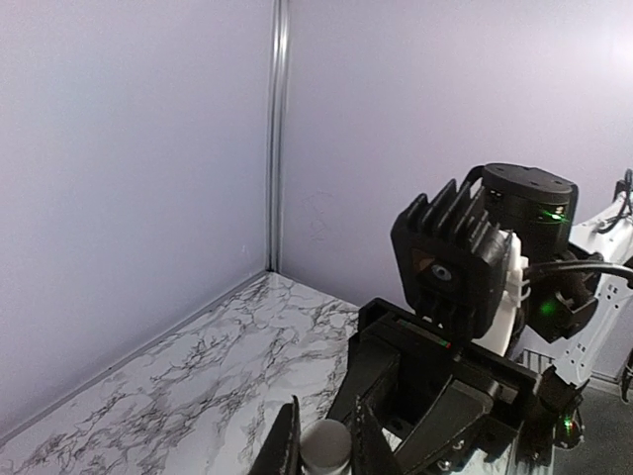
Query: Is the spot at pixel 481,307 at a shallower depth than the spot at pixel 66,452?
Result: yes
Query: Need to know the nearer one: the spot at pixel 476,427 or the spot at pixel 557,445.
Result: the spot at pixel 476,427
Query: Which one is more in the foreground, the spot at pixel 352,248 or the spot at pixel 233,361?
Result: the spot at pixel 233,361
